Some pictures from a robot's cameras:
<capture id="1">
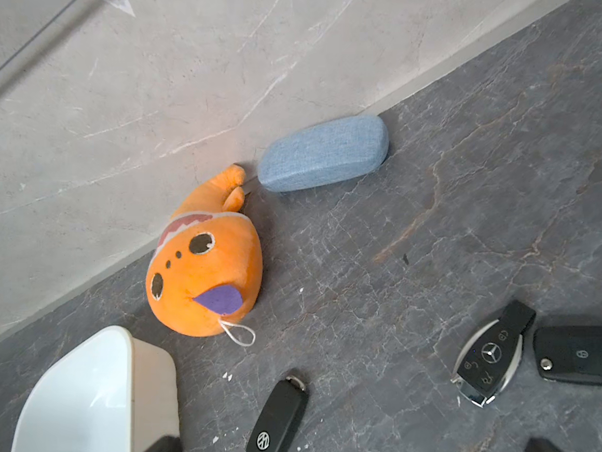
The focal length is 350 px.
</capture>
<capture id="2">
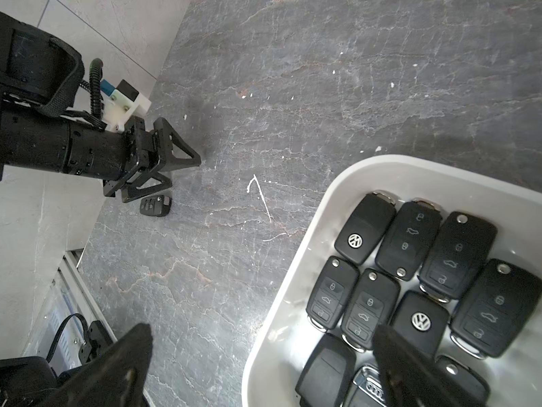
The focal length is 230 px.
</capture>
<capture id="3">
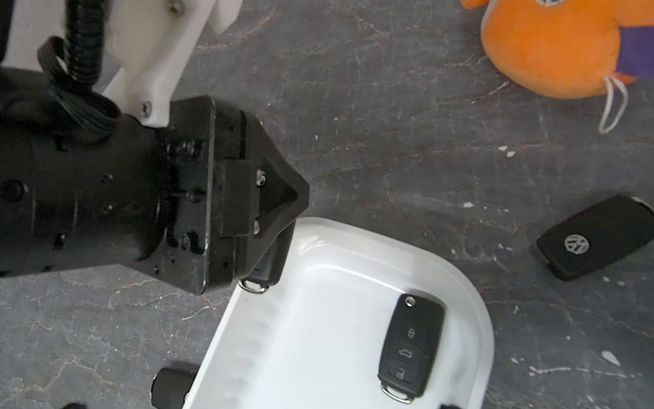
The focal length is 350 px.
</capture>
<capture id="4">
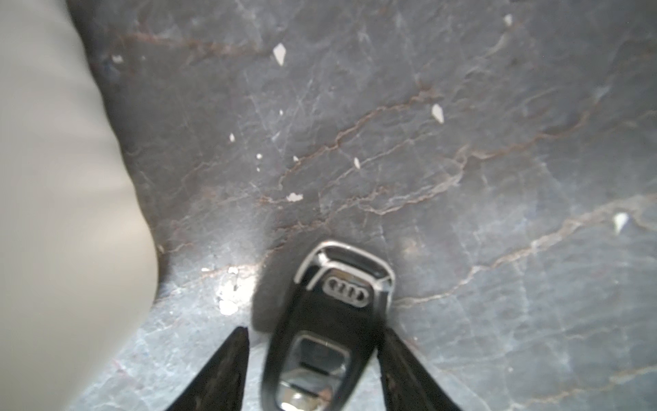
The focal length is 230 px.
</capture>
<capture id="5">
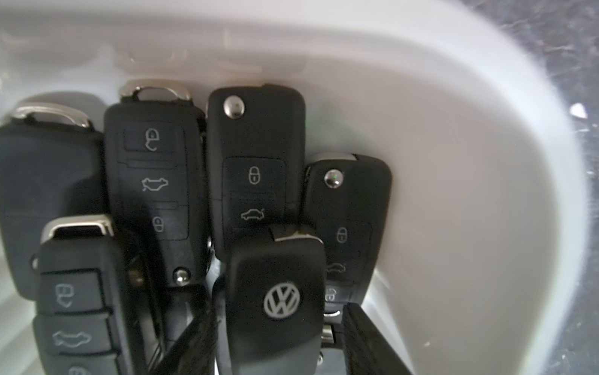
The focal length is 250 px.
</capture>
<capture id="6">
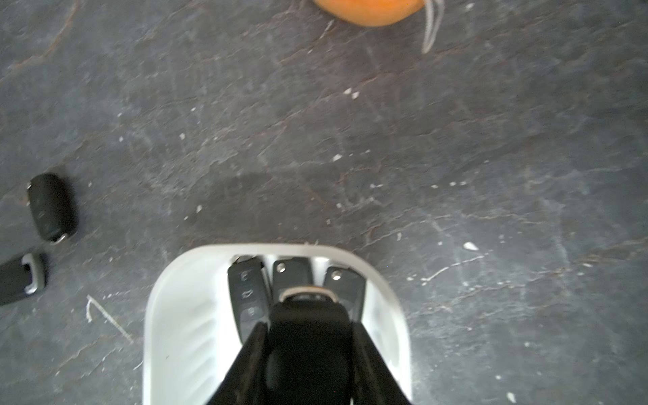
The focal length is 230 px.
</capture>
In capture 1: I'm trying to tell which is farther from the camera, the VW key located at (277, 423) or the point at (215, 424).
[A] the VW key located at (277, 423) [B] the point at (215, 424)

[B]

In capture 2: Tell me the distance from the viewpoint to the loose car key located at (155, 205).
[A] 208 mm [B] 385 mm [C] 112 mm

[B]

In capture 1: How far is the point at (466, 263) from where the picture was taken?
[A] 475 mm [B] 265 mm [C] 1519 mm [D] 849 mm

[B]

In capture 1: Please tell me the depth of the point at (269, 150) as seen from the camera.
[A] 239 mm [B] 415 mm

[B]

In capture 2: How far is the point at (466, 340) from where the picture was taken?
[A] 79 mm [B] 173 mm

[B]

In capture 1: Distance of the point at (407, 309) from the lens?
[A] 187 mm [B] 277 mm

[B]

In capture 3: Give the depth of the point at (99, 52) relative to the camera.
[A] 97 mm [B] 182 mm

[A]

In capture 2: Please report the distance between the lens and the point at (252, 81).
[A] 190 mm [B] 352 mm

[B]

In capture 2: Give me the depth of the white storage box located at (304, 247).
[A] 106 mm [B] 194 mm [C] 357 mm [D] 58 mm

[B]

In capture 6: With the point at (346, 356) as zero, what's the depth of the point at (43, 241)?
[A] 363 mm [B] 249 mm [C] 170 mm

[C]

